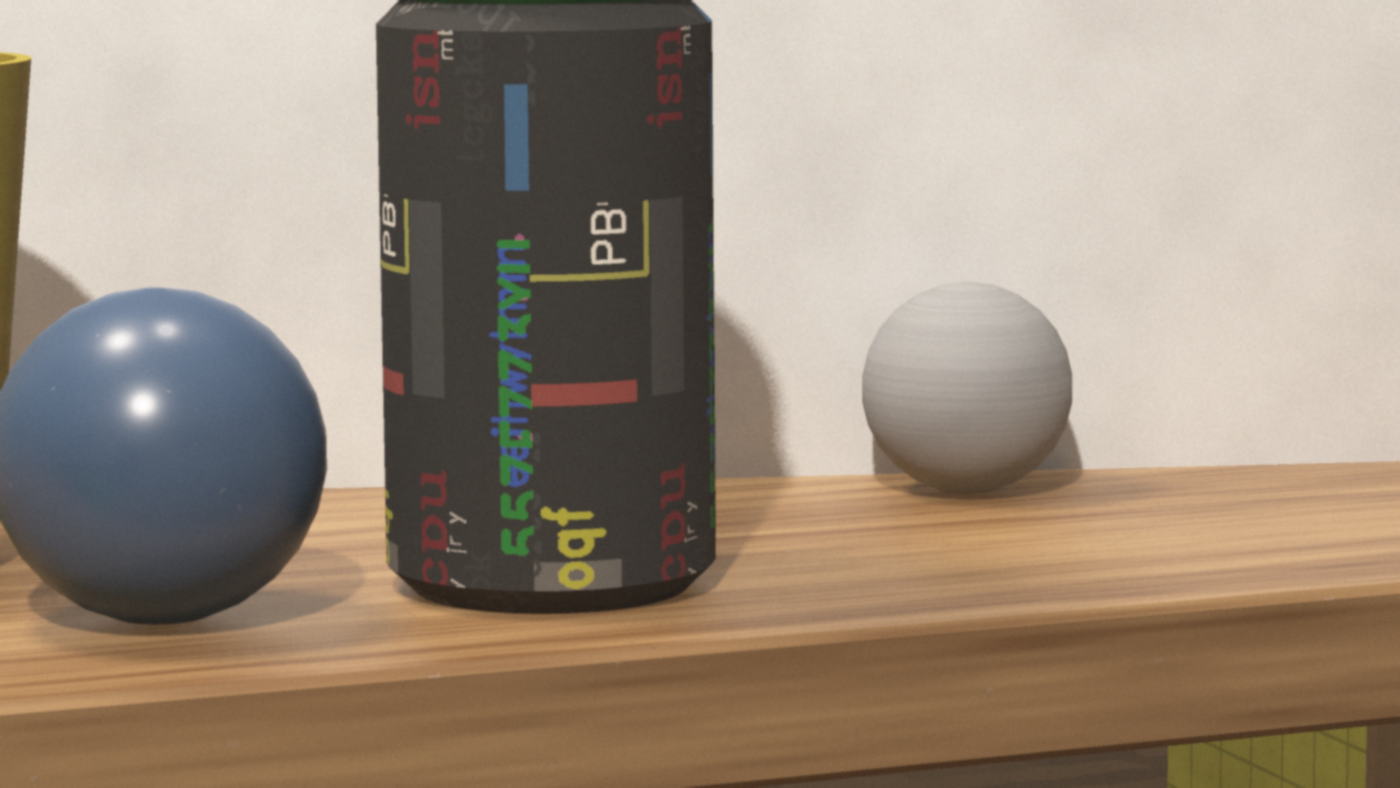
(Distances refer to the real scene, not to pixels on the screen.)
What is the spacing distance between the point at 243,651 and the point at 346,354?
18.4cm

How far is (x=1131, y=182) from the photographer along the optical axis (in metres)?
0.93

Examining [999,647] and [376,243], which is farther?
[376,243]

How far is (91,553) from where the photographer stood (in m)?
0.74

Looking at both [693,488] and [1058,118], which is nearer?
[693,488]

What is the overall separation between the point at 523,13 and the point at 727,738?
5.77 inches

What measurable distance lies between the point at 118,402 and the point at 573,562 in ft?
0.32

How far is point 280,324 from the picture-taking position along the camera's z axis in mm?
914

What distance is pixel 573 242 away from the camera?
75.8 centimetres

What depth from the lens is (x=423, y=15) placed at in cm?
76.3

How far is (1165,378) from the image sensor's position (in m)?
0.94

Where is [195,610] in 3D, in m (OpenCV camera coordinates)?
(-0.098, 0.042, 0.754)

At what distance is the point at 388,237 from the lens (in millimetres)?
778

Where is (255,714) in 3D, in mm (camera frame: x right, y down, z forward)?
(-82, 59, 717)

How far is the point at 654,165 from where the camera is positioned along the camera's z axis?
30.07 inches

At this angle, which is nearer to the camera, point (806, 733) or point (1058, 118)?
point (806, 733)

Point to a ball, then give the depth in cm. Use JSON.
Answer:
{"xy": [967, 387], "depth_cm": 88.1}

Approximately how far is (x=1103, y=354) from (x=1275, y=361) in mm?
43
